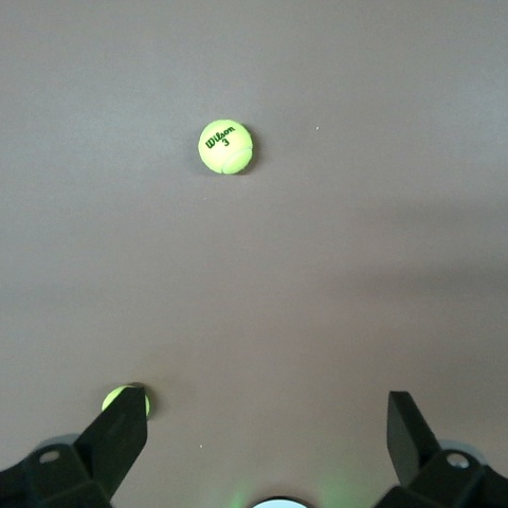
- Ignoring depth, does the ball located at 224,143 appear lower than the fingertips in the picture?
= nope
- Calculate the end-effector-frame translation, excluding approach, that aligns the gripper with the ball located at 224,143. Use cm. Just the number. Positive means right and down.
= [-7.4, -17.3]
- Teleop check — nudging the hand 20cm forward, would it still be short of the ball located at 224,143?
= yep
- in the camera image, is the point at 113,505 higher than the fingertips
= nope
